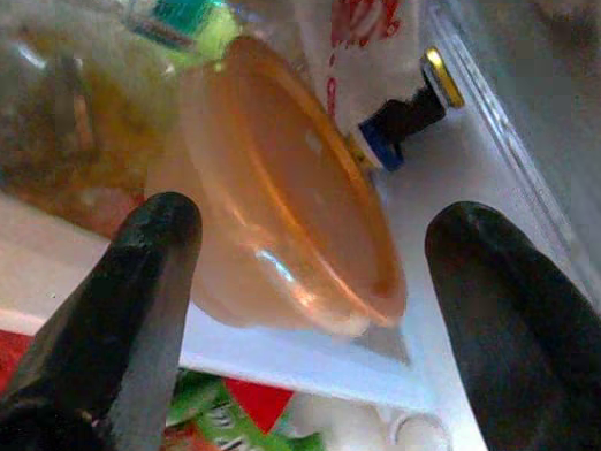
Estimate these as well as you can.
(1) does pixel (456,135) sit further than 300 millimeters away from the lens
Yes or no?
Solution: yes
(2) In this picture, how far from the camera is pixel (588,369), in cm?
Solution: ~6.1 centimeters
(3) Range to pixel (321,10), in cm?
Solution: ~25.5 centimeters
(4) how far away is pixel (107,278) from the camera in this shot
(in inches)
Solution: ~2.7 inches
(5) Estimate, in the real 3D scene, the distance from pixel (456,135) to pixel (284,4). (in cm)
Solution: ~28.5 centimeters
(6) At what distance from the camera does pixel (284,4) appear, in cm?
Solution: ~23.8 centimeters
